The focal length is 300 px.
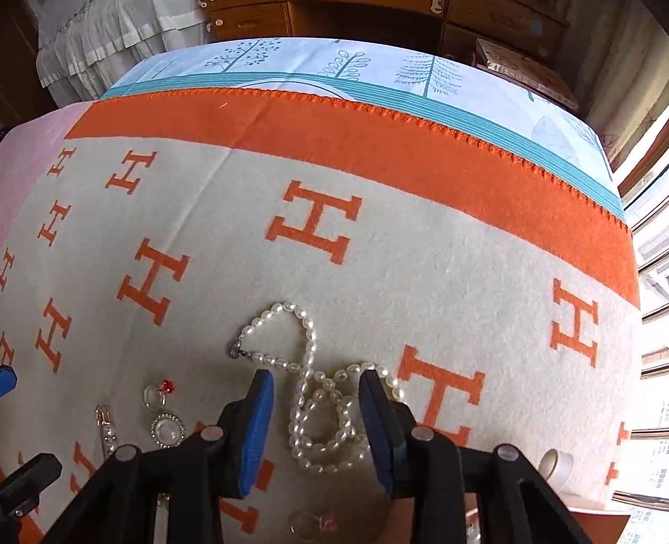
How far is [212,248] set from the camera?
0.159m

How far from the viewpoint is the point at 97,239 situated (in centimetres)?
16.9

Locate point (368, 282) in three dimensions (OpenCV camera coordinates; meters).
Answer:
(0.017, 0.005, 0.148)

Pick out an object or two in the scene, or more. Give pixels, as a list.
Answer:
- pink-stone ring (312, 525)
- pearl necklace (309, 338)

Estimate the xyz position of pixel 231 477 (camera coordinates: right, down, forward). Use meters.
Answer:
(-0.027, 0.054, 0.060)

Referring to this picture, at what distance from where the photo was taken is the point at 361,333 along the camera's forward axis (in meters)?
0.138

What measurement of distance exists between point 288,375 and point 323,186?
0.360ft

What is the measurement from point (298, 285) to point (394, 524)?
130 millimetres

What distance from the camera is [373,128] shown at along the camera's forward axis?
0.634 feet

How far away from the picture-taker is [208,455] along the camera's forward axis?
0.062 metres

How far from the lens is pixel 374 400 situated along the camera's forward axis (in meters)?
0.096

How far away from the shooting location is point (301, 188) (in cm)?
17.3

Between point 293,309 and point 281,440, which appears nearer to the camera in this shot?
point 281,440

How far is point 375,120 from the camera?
197 millimetres

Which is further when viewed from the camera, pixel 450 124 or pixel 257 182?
pixel 450 124

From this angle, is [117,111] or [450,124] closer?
[450,124]

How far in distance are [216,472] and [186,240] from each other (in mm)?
138

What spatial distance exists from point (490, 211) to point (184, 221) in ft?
0.630
